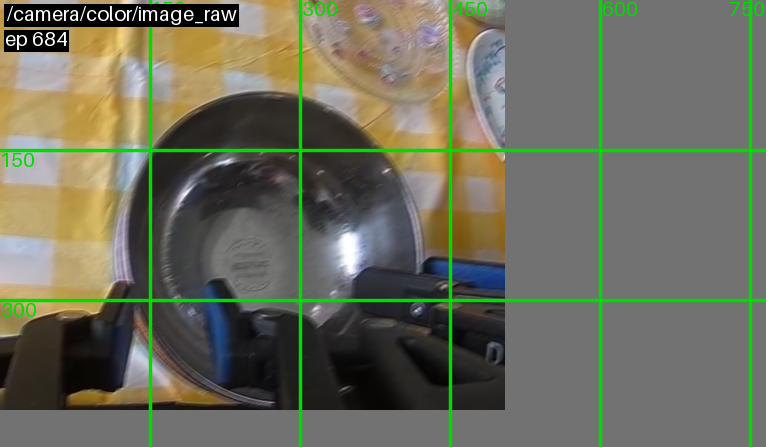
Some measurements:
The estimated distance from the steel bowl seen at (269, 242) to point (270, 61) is 161 millimeters.
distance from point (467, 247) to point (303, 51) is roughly 184 millimeters
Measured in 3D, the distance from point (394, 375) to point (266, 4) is 309 millimeters.
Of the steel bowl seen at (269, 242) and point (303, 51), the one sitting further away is point (303, 51).
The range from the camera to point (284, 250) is 210 millimeters.
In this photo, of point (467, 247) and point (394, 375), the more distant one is point (467, 247).
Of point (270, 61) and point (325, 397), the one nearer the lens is point (325, 397).
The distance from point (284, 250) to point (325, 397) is 136 millimeters.
